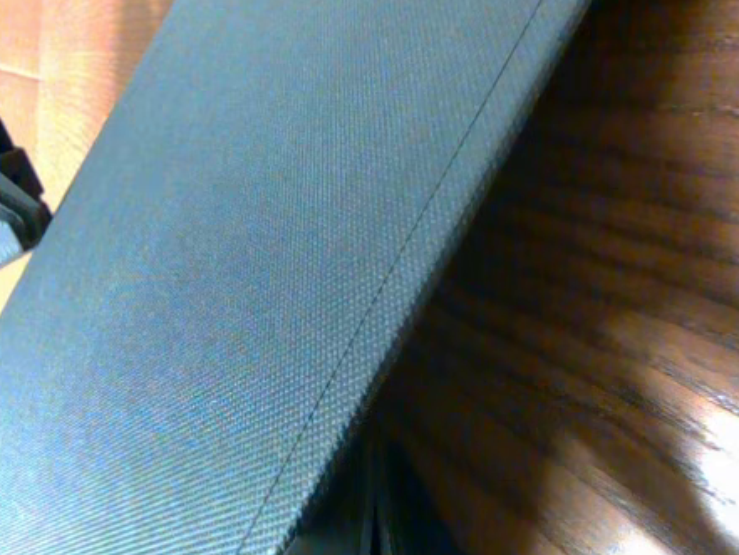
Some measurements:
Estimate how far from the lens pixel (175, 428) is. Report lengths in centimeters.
Roughly 8.9 cm from the viewpoint.
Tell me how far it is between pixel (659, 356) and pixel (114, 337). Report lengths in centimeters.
About 10.8 cm.
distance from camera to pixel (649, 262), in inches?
The depth is 3.3 in.
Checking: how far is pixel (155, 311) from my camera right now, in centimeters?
Looks like 11.2 cm.
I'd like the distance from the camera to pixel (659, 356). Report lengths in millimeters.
83 mm.
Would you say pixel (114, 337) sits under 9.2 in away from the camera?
yes
